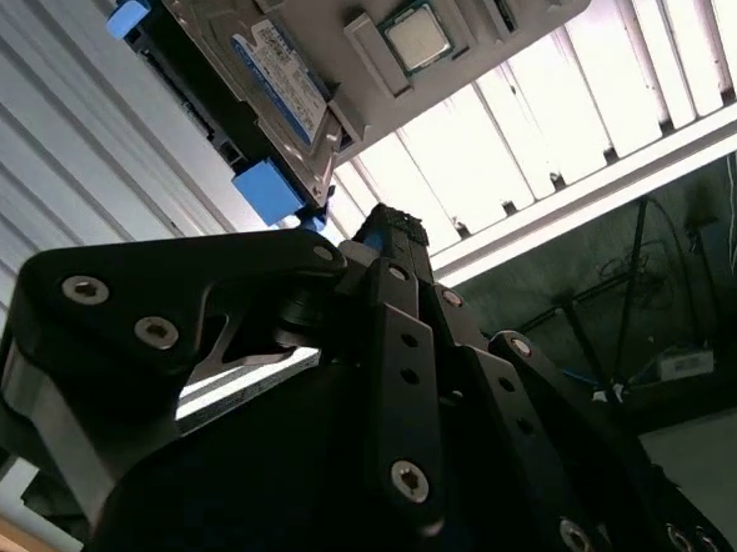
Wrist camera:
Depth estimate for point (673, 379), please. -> About 1514 mm
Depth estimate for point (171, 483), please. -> About 57 mm
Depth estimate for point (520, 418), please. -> About 85 mm
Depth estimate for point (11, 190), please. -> About 389 mm
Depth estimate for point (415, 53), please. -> About 309 mm
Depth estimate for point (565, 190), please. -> About 373 mm
